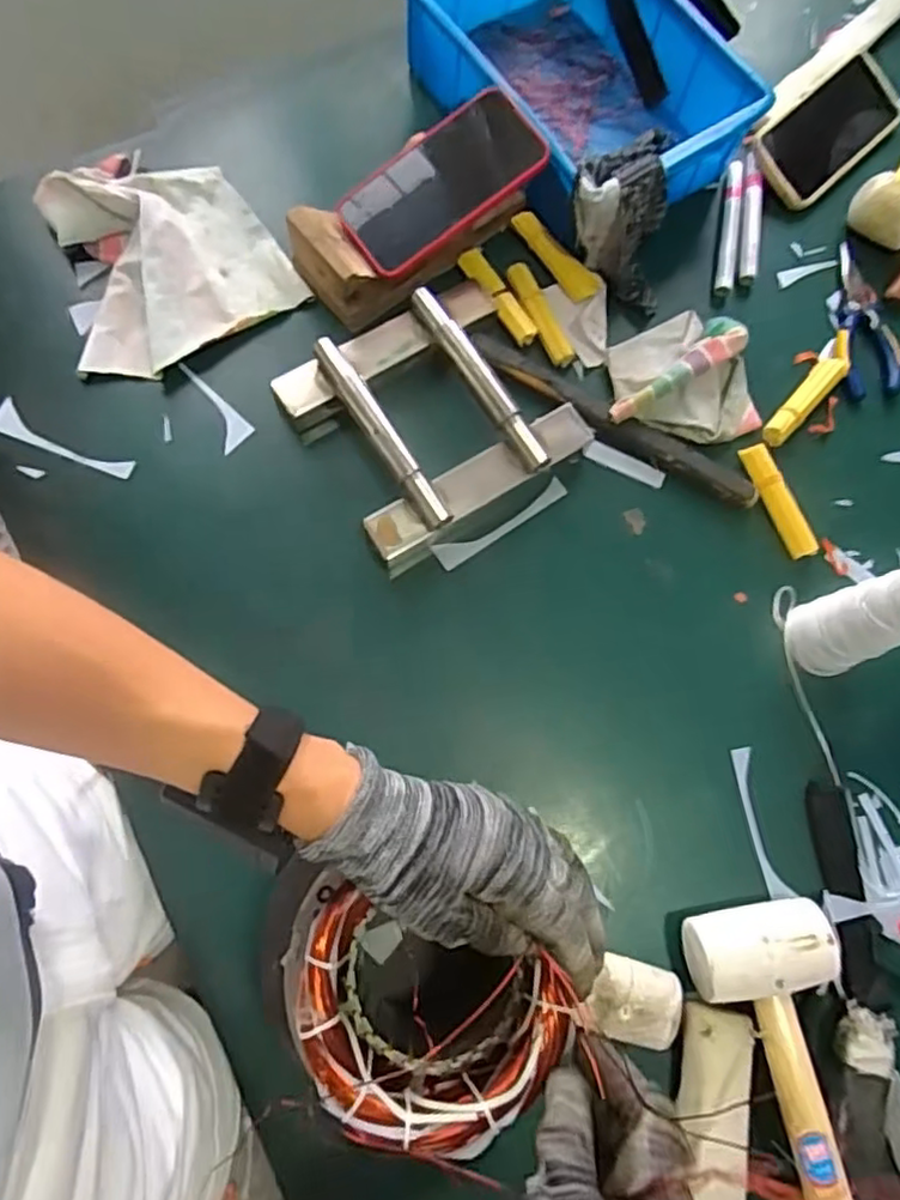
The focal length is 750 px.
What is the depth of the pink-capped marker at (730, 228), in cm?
68.8
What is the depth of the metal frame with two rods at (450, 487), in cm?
60.5
